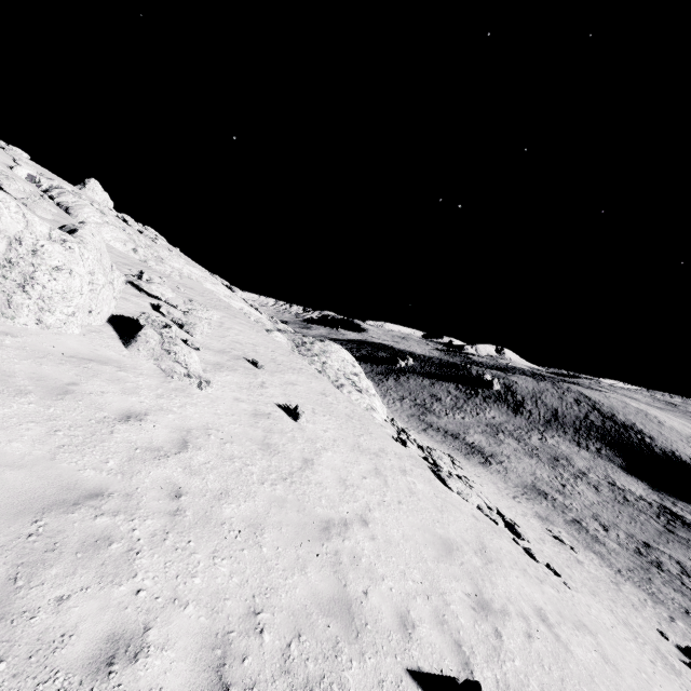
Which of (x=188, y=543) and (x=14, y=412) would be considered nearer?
(x=188, y=543)

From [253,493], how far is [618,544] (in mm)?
38441

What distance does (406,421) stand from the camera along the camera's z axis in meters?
55.4

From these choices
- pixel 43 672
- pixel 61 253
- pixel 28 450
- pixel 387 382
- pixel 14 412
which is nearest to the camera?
pixel 43 672

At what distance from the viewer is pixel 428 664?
511 cm

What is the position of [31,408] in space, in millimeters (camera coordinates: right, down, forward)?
(-4958, 998, 5461)

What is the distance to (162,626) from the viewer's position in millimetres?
3723

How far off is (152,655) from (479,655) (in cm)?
535

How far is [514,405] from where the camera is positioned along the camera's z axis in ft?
246

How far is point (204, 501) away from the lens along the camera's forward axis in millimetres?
5707

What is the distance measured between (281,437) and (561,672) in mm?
7631

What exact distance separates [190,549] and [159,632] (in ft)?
3.72

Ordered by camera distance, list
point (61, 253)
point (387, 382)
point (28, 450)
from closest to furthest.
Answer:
point (28, 450), point (61, 253), point (387, 382)

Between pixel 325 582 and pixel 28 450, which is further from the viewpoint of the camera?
pixel 325 582

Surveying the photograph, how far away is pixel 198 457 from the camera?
6.68 m

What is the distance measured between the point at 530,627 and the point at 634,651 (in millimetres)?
7924

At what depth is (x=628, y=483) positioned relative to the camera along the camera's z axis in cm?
5134

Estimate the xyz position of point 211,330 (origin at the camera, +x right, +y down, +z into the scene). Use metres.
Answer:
(-5.66, -0.61, 14.55)

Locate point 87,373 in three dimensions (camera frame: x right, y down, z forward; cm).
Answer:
(-530, 57, 711)

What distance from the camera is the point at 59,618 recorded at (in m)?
3.32

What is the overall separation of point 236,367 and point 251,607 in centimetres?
893

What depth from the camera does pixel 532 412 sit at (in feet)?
239

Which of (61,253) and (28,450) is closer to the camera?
(28,450)
